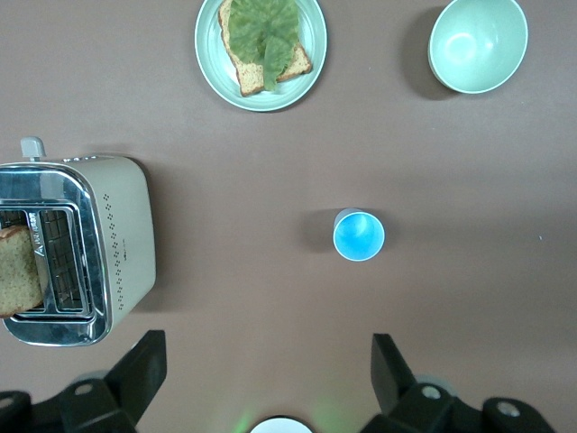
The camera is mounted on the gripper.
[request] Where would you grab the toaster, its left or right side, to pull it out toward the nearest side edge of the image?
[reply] left
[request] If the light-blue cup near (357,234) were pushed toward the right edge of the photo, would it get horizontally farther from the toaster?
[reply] yes
